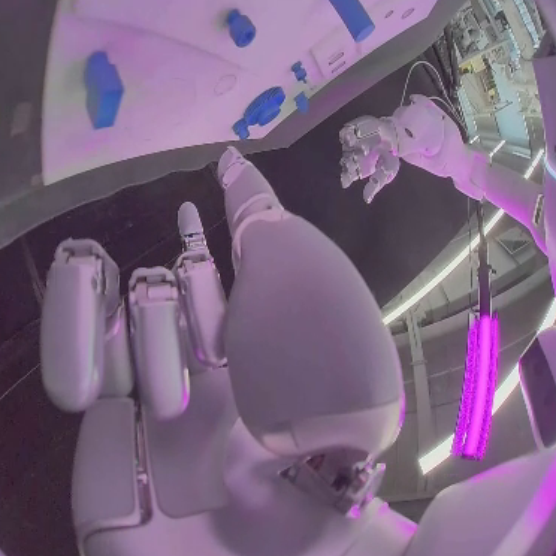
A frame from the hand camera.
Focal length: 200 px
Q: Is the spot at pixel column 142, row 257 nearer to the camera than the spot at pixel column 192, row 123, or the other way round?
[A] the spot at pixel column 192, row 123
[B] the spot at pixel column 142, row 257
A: [A] the spot at pixel column 192, row 123
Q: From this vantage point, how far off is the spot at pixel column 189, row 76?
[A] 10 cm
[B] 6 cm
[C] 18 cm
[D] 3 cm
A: [A] 10 cm
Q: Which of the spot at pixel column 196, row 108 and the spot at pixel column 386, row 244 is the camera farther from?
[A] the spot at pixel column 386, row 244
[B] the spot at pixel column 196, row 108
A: [A] the spot at pixel column 386, row 244
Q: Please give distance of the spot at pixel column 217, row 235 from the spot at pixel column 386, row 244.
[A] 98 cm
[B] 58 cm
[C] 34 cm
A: [A] 98 cm
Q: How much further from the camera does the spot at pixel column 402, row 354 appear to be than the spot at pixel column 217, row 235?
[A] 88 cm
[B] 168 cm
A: [B] 168 cm
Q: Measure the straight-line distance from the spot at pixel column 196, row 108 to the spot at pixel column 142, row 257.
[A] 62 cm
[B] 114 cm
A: [A] 62 cm
